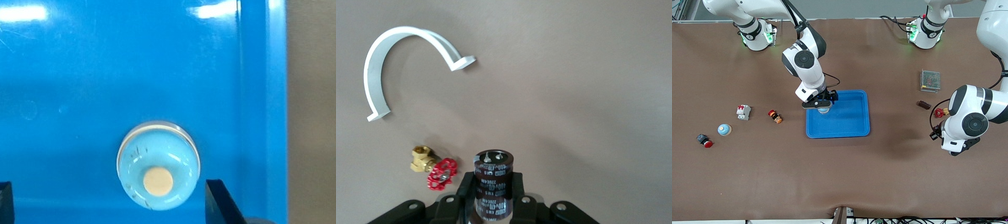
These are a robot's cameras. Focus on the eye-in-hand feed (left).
lateral correction for the light blue bell at column 158, row 178: right
